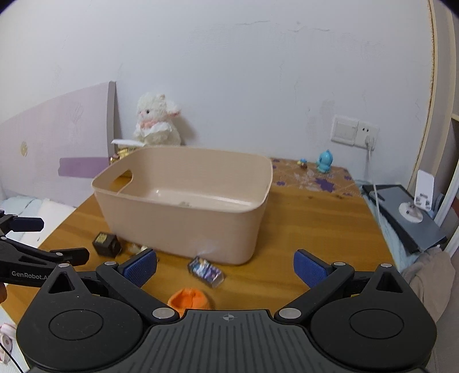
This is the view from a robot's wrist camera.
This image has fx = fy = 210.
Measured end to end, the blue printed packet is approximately 5.5cm.
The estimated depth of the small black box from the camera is 31.7cm.
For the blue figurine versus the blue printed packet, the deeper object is the blue figurine.
